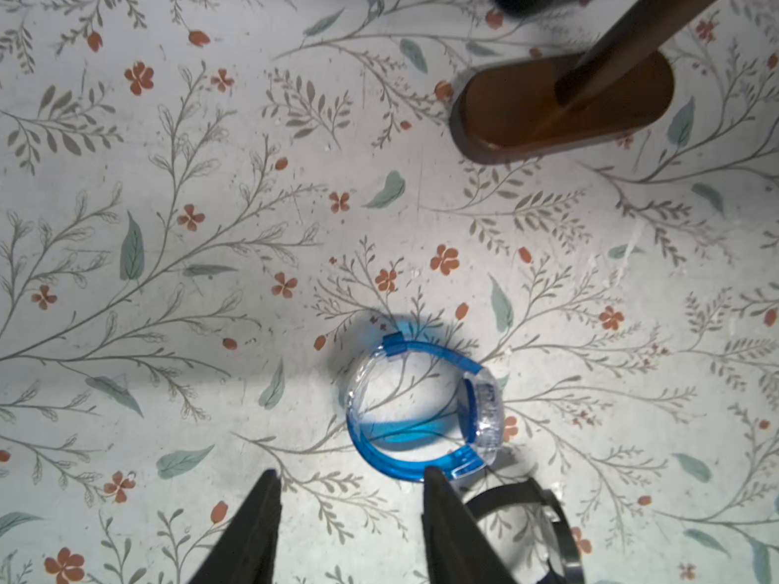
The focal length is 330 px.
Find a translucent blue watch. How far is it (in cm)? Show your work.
Position in the image: (479, 414)
Endpoints: (346, 389), (502, 439)
Size in the image = √((502 - 346)² + (439 - 389)²) = 164 px
Real size ≈ 7.3 cm
Depth = focal length · real size / size in the image = 330 · 7.3 / 164 = 14.7 cm
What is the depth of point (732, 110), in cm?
20.4
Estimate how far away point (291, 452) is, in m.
0.182
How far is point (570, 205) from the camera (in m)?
0.196
